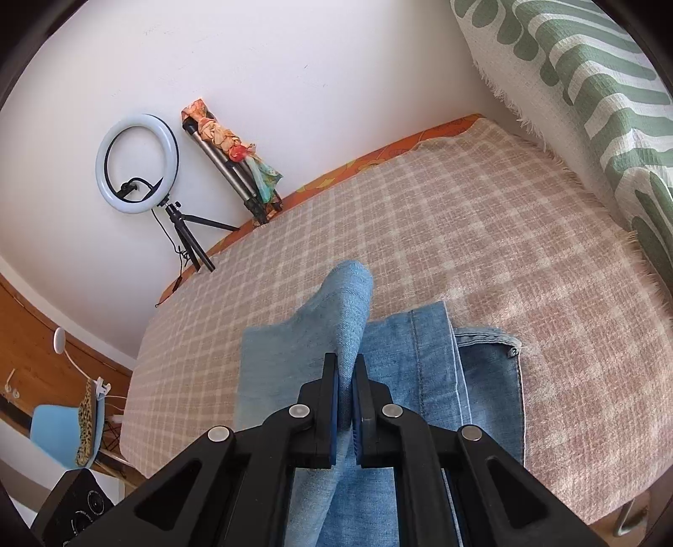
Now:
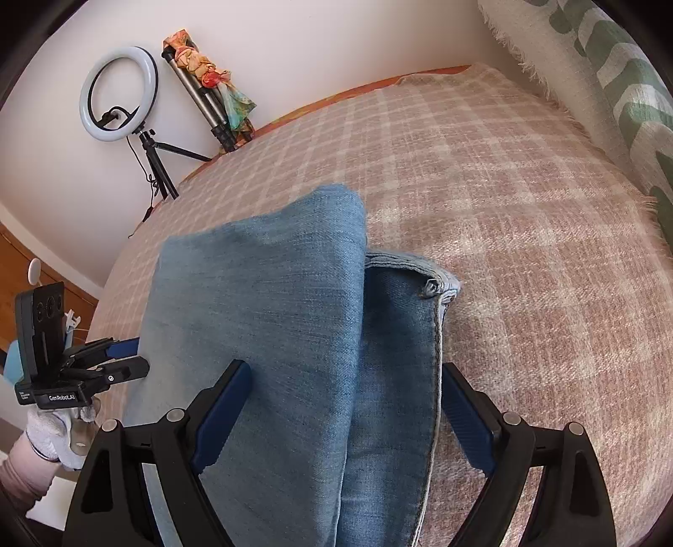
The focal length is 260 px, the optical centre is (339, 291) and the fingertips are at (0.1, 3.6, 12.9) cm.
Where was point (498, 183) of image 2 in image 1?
[524, 254]
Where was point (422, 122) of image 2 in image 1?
[454, 197]
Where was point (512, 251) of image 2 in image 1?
[541, 307]
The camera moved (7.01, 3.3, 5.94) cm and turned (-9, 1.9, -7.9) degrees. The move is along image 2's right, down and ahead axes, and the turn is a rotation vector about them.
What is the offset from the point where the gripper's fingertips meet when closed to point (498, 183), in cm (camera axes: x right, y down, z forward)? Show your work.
Same point in image 1: (524, 254)
Lens distortion: too large to triangulate
Estimated depth ≈ 14.7 cm
Right of the camera ≈ 11.3 cm
Down from the camera ≈ -7.6 cm
From the fingertips = (right, down, depth) - fingertips = (11.3, -7.6, 14.7) - (0.1, 3.6, 12.9) = (11.2, -11.2, 1.8) cm
Would closing now pinch that exact spot? no
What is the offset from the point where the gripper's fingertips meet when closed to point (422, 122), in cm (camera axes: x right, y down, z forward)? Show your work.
Same point in image 1: (454, 197)
Lens distortion: too large to triangulate
Estimated depth ≈ 22.2 cm
Right of the camera ≈ 8.9 cm
Down from the camera ≈ -17.9 cm
From the fingertips = (right, down, depth) - fingertips = (8.9, -17.9, 22.2) - (0.1, 3.6, 12.9) = (8.8, -21.5, 9.3) cm
Would closing now pinch that exact spot? no
